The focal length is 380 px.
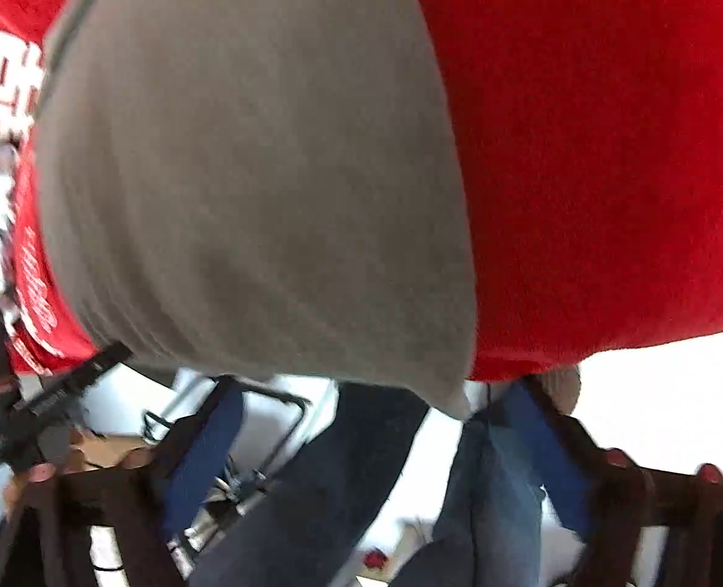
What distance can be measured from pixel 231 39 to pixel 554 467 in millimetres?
147

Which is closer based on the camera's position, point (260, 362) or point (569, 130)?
point (569, 130)

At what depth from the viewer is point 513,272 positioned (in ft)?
0.30

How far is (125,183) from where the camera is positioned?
0.13 meters

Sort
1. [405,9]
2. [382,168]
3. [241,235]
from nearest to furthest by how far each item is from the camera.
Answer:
1. [405,9]
2. [382,168]
3. [241,235]

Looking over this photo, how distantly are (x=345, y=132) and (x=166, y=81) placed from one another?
7.2 centimetres

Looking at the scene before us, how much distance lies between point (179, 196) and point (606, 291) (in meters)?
0.14

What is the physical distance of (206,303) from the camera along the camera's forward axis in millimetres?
148

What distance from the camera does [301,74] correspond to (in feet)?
0.26

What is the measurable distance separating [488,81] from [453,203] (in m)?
0.03

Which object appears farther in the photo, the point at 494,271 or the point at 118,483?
the point at 494,271

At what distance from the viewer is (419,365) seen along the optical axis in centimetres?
11.8

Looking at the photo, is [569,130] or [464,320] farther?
[464,320]

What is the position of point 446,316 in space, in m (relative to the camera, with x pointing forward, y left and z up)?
(0.103, -0.024, -0.007)

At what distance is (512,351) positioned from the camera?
4.34 inches

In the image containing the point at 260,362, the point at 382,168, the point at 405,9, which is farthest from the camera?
the point at 260,362

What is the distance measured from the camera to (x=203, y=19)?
8.3cm

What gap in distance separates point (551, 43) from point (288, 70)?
0.06 metres

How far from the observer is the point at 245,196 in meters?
0.11

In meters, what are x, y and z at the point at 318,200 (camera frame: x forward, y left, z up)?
(0.098, 0.012, 0.025)

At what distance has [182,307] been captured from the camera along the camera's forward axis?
6.33 inches

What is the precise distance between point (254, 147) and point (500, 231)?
7.0 cm

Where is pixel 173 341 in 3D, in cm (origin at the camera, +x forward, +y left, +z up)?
(18.5, 10.2, -2.7)
